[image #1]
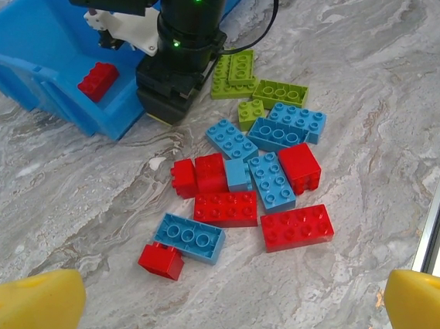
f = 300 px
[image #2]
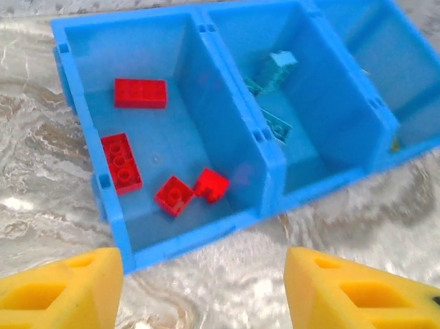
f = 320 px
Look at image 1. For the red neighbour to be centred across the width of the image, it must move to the left.
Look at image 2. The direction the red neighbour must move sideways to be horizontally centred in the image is right.
